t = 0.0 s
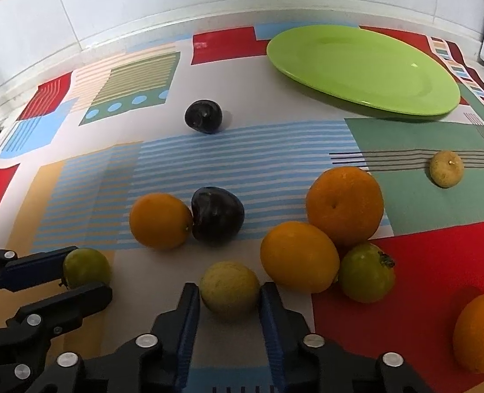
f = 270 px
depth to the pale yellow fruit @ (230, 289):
106 mm
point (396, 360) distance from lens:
61 mm
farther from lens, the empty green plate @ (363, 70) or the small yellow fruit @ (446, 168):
The empty green plate
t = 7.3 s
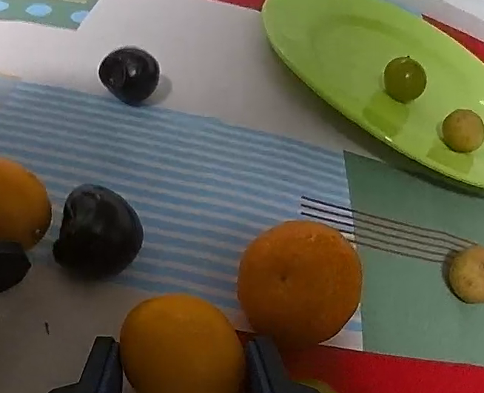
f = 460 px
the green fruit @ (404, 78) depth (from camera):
264 mm
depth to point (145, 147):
195 mm
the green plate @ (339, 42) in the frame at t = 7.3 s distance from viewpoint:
306 mm
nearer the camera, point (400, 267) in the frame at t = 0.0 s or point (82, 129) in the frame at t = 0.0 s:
Point (400, 267) in the frame at t = 0.0 s
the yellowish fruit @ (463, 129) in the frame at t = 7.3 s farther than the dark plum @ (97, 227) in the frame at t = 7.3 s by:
108 mm
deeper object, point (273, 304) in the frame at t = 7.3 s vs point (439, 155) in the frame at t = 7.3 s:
Point (439, 155) in the frame at t = 7.3 s
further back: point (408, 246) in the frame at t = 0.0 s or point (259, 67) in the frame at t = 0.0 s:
Point (259, 67) in the frame at t = 0.0 s
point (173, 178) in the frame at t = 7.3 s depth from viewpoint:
188 mm
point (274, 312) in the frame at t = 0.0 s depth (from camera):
92 mm
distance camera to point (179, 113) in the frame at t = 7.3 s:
217 mm
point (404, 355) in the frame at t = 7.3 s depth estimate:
161 mm
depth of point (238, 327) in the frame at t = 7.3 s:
150 mm
